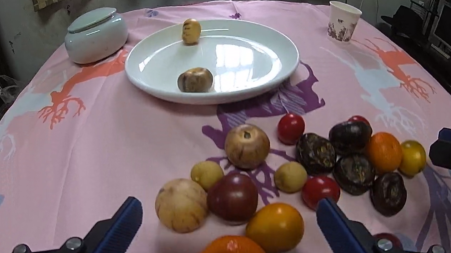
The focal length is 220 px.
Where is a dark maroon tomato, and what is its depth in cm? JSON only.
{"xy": [233, 197], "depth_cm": 14.9}
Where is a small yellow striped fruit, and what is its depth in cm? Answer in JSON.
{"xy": [191, 31], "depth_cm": 35.3}
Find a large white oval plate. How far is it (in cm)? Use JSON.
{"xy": [264, 52], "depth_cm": 34.1}
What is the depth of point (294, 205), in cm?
17.7
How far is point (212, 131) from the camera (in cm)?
23.3
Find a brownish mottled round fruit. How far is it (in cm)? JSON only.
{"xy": [195, 80], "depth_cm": 24.0}
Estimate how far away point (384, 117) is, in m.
0.251
